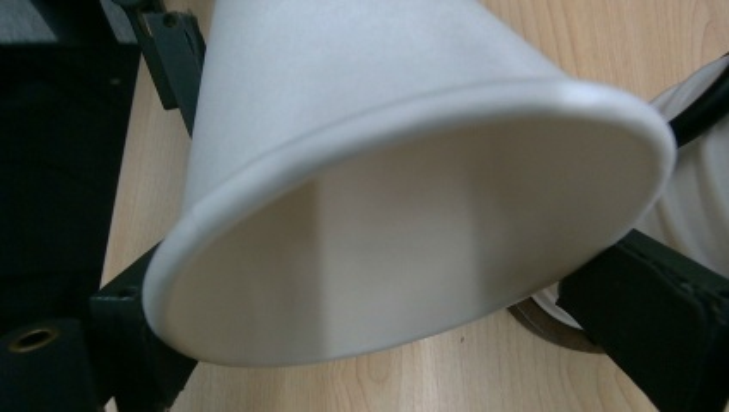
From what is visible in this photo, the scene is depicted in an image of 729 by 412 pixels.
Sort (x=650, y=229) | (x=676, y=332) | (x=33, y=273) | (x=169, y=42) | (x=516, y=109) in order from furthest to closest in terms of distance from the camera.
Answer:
(x=33, y=273) → (x=650, y=229) → (x=169, y=42) → (x=676, y=332) → (x=516, y=109)

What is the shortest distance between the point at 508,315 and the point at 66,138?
25.4 cm

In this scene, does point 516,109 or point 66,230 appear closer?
point 516,109

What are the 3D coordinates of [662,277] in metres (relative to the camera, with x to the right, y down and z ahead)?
(0.051, 0.012, 0.063)

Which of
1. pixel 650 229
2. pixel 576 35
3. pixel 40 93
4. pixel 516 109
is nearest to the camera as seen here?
pixel 516 109

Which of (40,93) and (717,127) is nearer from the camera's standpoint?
(717,127)

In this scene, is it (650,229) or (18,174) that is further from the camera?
(18,174)

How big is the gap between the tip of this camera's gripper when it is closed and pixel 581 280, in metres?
0.05

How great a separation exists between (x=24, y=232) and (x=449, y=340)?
8.29 inches

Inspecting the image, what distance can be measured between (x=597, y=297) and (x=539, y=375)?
0.13m

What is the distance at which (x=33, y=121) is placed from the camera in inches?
7.82

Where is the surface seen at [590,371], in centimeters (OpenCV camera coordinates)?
(11.2, 8.2, 18.3)

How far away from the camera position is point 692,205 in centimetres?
9.3

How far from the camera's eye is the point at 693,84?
4.27 inches

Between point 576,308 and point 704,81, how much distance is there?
0.08m

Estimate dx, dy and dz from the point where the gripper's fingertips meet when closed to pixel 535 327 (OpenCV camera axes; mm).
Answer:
(74, 53, 68)

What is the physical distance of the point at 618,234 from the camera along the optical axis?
7.0cm

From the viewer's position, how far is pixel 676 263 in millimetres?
65

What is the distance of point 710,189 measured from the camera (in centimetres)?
8.8

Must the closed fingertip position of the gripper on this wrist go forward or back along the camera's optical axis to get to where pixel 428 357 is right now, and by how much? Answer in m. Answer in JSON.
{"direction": "forward", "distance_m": 0.066}

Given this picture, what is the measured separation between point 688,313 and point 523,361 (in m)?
0.14

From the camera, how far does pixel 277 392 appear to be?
0.17m

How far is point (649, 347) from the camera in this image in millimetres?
66

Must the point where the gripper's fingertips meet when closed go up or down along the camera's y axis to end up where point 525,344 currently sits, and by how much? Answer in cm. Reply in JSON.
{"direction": "down", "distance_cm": 6.2}

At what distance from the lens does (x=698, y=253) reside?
0.307ft

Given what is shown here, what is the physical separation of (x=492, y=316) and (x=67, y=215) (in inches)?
8.71

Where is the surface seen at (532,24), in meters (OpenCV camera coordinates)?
(0.108, -0.117, 0.239)
